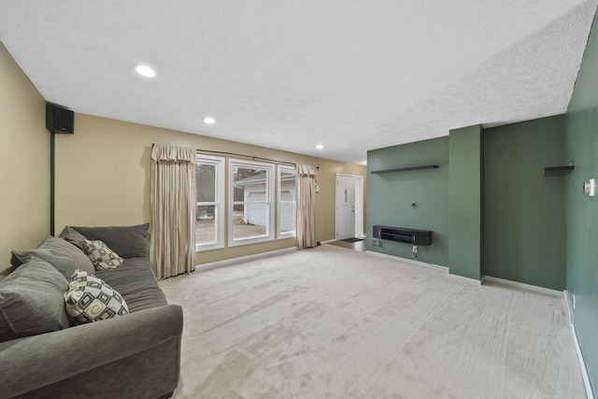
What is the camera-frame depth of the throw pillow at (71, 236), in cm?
254.1
